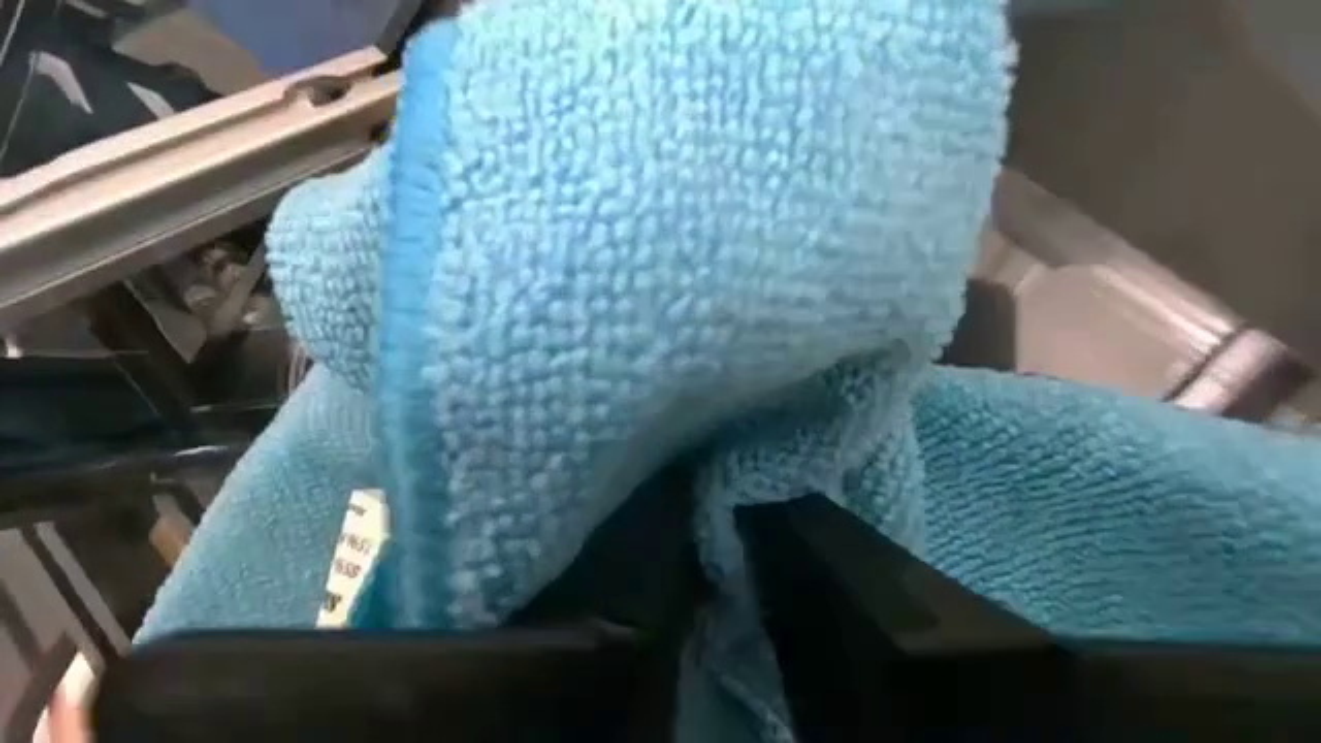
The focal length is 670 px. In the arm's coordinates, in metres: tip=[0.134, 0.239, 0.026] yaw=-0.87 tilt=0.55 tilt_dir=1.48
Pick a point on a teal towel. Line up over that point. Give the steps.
Teal towel: at (711, 525)
Spot straight below the gripper: (730, 487)
Offset right in the picture ≈ 0.006 m (as if seen from straight overhead; perspective puts the point's pixel left of the landing spot)
Offset up in the picture ≈ -0.001 m
Picture right, in the arm's axes = (cos(yaw), sin(yaw)) = (cos(-0.87), sin(-0.87)) = (0.645, -0.764)
Picture up, in the arm's axes = (-sin(yaw), cos(yaw)) = (0.764, 0.645)
Move = offset right · picture right + offset up · picture up = 0.006 · (0.645, -0.764) + (-0.001) · (0.764, 0.645) = (0.003, -0.005) m
New position = tip + move = (0.134, 0.239) + (0.003, -0.005) = (0.137, 0.234) m
Length of the move = √(0.003² + (-0.005)²) = 0.006 m
Lined up to begin with (within 0.02 m)? 0.006 < 0.02, so yes
